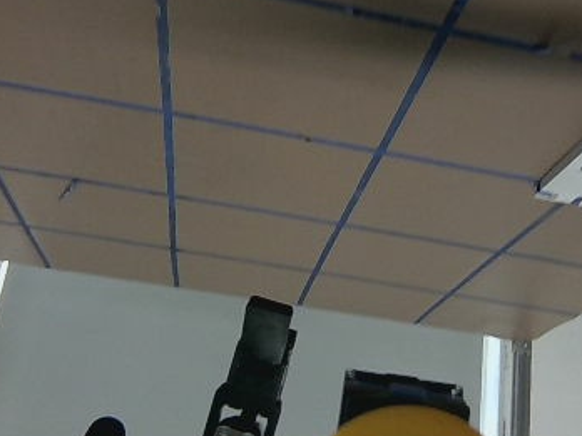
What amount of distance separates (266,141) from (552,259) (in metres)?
0.501

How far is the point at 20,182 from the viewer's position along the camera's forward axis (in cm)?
111.1

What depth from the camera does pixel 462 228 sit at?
105.2 centimetres

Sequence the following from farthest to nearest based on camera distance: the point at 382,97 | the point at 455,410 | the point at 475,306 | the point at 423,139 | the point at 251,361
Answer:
the point at 475,306
the point at 423,139
the point at 382,97
the point at 251,361
the point at 455,410

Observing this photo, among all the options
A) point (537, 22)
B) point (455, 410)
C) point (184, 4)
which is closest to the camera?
point (455, 410)

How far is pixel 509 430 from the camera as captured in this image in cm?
148.4

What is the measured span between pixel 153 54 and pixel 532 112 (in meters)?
0.372

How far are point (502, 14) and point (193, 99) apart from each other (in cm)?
34.3

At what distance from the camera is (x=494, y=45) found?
66.0 cm

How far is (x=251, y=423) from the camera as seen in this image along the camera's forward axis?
1.427ft

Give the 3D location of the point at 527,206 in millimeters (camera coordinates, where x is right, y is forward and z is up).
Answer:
(297, 960, 15)

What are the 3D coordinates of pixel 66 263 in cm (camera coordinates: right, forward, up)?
(-41.4, 146.8, -8.4)

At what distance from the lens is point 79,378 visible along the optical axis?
245.2 centimetres

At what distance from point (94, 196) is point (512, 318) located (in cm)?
79.0

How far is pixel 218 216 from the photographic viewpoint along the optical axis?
3.719 ft

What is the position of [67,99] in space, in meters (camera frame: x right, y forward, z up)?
(-0.241, 0.860, 0.129)

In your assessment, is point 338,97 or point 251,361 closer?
point 251,361

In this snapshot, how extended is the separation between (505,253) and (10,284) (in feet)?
6.091

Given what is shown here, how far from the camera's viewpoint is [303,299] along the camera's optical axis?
1506 millimetres

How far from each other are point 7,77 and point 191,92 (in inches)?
7.64

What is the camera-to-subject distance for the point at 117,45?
74.5 cm

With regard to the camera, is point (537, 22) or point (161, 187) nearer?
point (537, 22)

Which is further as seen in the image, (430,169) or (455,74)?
(430,169)
